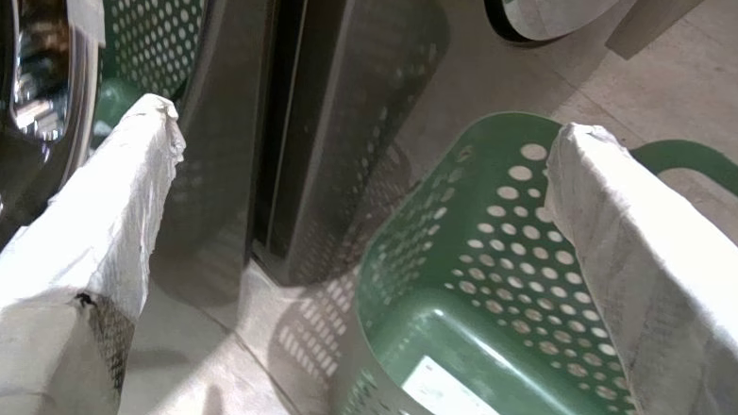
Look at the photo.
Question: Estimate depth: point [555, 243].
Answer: Roughly 58.2 cm.

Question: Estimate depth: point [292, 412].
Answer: Roughly 65.7 cm.

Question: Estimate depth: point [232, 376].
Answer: Roughly 66.5 cm.

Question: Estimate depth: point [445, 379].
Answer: Roughly 72.2 cm.

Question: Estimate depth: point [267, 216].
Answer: Roughly 53.3 cm.

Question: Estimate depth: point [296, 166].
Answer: Roughly 46.4 cm.

